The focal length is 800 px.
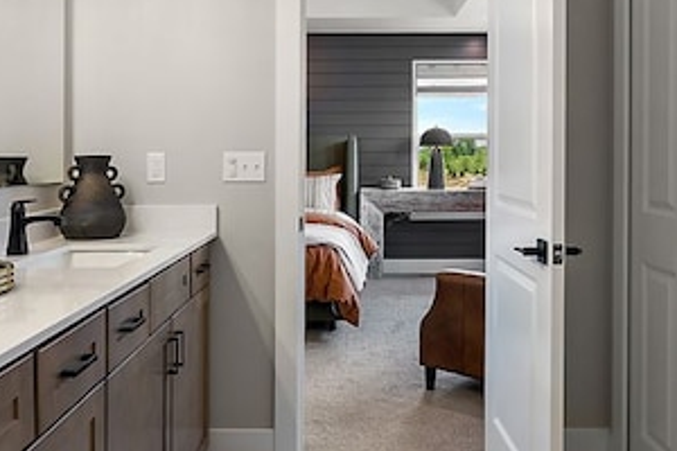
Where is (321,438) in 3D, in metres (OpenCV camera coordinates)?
(-0.08, 0.86, 3.37)

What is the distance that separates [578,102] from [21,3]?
6.56ft

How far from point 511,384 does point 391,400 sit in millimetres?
1276

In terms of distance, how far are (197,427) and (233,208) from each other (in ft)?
2.59

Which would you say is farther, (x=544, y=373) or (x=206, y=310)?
(x=206, y=310)

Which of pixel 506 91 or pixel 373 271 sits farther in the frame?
pixel 373 271

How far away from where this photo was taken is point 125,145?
2.97 m

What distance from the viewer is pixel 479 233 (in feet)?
24.0

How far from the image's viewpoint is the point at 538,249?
227 centimetres

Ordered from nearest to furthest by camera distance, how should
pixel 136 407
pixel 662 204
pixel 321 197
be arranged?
1. pixel 136 407
2. pixel 662 204
3. pixel 321 197

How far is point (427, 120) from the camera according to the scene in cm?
760

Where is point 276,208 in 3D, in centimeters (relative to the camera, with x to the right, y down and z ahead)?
(-24, -7, 300)

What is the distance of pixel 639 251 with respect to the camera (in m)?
2.81

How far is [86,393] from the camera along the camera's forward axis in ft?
5.31

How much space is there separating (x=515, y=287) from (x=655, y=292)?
1.52ft

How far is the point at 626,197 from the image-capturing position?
2863mm

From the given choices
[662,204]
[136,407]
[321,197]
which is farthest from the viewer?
[321,197]

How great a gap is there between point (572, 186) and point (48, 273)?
74.8 inches

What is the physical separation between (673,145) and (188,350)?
1.64m

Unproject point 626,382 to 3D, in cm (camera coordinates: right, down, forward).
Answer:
(99, 54, 295)

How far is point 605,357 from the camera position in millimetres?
3114

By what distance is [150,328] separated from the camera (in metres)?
2.12

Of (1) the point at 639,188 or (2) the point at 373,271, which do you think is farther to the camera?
(2) the point at 373,271
